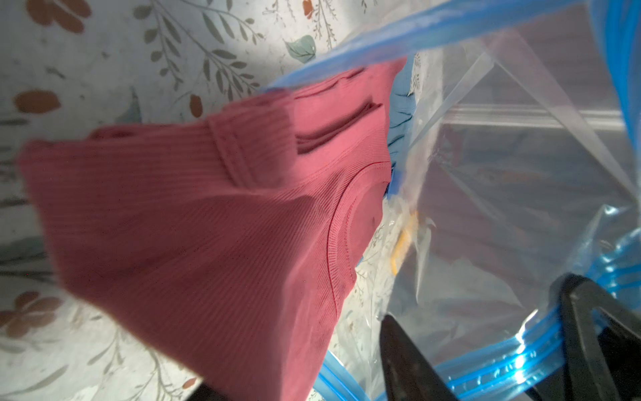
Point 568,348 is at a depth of 12.1 cm.
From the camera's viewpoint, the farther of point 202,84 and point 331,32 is point 331,32.
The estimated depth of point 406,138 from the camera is 36.1 cm.
